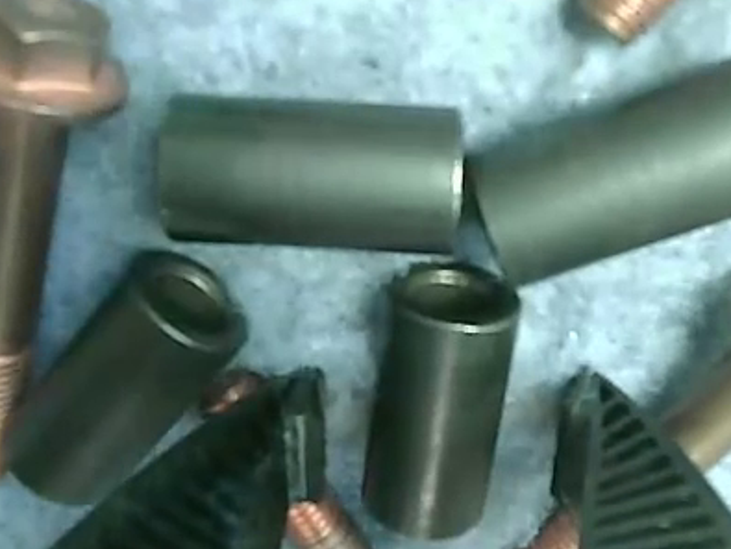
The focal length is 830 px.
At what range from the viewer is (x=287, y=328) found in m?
0.118

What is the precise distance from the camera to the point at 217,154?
92 millimetres

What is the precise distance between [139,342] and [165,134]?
1.05 inches

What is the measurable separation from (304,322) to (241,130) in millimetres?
34

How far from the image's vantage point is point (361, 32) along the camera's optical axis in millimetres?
98

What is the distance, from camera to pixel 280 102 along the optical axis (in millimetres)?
95

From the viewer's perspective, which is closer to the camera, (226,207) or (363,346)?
(226,207)

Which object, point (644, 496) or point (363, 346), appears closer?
point (644, 496)

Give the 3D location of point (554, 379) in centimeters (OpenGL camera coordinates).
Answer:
(2.7, -1.5, -12.0)

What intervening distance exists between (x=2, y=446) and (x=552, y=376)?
8.0 cm

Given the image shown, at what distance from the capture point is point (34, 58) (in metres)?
0.087

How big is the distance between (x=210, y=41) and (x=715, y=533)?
79 millimetres

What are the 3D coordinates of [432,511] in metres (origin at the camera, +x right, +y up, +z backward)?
(0.009, -0.031, -0.111)

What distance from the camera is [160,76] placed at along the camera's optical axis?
4.00 inches

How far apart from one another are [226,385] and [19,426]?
0.090 feet

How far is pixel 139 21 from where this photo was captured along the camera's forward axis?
0.099 meters

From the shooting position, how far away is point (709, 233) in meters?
0.108

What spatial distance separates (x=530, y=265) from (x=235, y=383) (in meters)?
0.048

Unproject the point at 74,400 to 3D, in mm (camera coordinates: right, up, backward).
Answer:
(-37, -16, -108)

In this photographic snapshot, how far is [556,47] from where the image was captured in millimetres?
98
